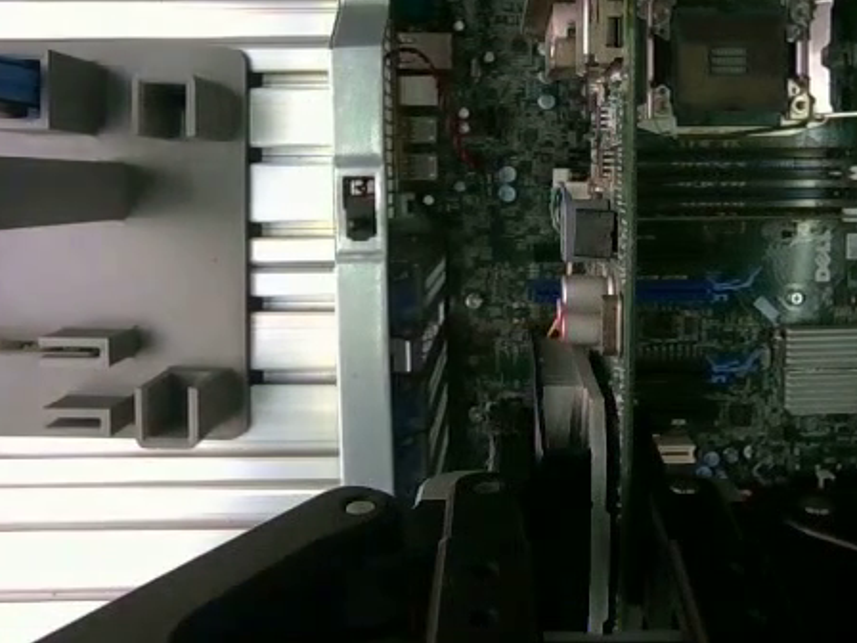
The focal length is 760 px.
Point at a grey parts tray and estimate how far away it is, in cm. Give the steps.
Location: (73, 326)
Edges: (83, 43), (83, 435)
Apparent size = 435 - 43 = 392 px
Physical size ≈ 20.3 cm
Distance = focal length × physical size / apparent size = 760 × 20.3 / 392 = 39.4 cm
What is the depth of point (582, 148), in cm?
38.0
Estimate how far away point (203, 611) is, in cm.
7.7
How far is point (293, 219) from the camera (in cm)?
40.1
